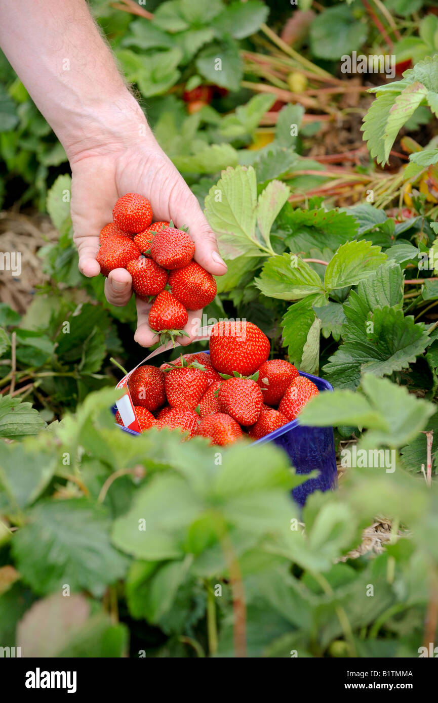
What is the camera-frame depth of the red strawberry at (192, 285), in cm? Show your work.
Opposite edges: (172, 270), (207, 305)
Actual size across the line of sight ≈ 3.5 cm
Size in the image = √((207 - 172)² + (305 - 270)²) = 49 px
Focal length ≈ 1420 px
Distance from the camera = focal length · actual size / size in the image = 1420 · 3.5 / 49 = 101.4 cm
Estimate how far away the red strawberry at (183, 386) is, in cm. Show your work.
Opposite edges: (164, 385), (208, 385)
Actual size across the line of sight ≈ 3.0 cm
Size in the image = 208 - 164 = 44 px
Distance from the camera = focal length · actual size / size in the image = 1420 · 3.0 / 44 = 96.8 cm
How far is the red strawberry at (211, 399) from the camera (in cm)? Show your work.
Opposite edges: (224, 380), (201, 417)
Actual size across the line of sight ≈ 3.0 cm
Size in the image = √((224 - 201)² + (417 - 380)²) = 44 px
Distance from the camera = focal length · actual size / size in the image = 1420 · 3.0 / 44 = 96.8 cm
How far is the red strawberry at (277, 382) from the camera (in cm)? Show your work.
Opposite edges: (290, 363), (264, 402)
Actual size across the line of sight ≈ 3.2 cm
Size in the image = √((290 - 264)² + (402 - 363)²) = 47 px
Distance from the camera = focal length · actual size / size in the image = 1420 · 3.2 / 47 = 96.7 cm
